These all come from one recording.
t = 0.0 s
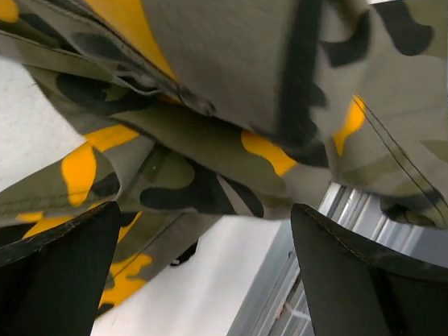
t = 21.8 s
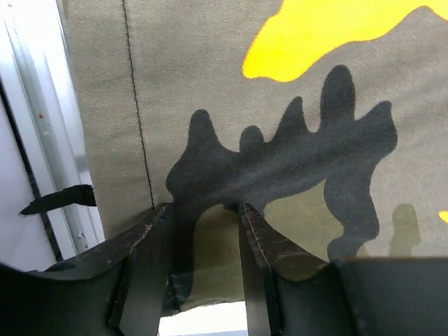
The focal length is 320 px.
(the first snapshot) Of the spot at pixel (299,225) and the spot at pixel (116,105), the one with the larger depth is the spot at pixel (116,105).
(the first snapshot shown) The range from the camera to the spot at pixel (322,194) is 7.7 inches.
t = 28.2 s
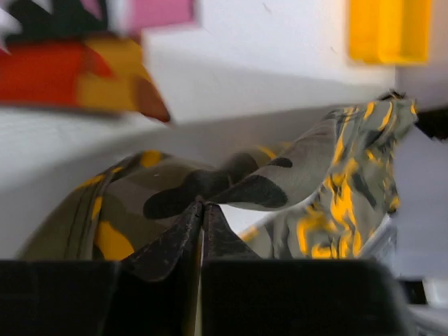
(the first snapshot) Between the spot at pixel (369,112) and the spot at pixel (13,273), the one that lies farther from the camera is the spot at pixel (369,112).
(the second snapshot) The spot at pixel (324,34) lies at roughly 4.9 inches from the camera.
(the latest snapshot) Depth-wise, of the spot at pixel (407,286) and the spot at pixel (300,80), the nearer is the spot at pixel (300,80).
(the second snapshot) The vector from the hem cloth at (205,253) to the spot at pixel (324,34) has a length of 4.4 inches.
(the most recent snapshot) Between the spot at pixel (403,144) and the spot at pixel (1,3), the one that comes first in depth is the spot at pixel (1,3).
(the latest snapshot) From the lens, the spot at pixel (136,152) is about 12.0 inches away.
